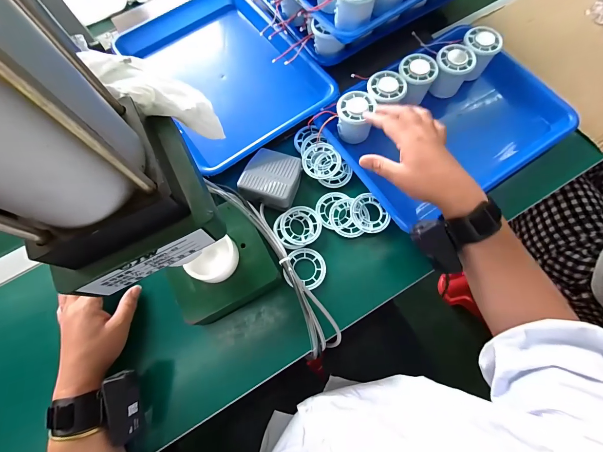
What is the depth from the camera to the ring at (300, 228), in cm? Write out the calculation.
Edge pixels: (278, 227), (322, 227)
Physical span across the view ≈ 6.1 cm
Apparent span = 322 − 278 = 44 px
Focal length ≈ 300 px
Depth = focal length × physical span ÷ apparent span = 300 × 6.1 ÷ 44 = 41.6 cm
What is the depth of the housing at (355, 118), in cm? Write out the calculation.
Edge pixels: (356, 90), (356, 144)
Physical span across the view ≈ 8.1 cm
Apparent span = 144 − 90 = 54 px
Depth = focal length × physical span ÷ apparent span = 300 × 8.1 ÷ 54 = 45.0 cm
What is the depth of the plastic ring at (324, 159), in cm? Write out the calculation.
Edge pixels: (301, 161), (341, 161)
Physical span across the view ≈ 6.0 cm
Apparent span = 341 − 301 = 40 px
Depth = focal length × physical span ÷ apparent span = 300 × 6.0 ÷ 40 = 45.0 cm
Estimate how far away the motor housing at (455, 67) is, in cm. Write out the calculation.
Edge pixels: (466, 46), (431, 94)
Physical span across the view ≈ 9.3 cm
Apparent span = √((466 − 431)² + (94 − 46)²) = 59 px
Depth = focal length × physical span ÷ apparent span = 300 × 9.3 ÷ 59 = 47.3 cm
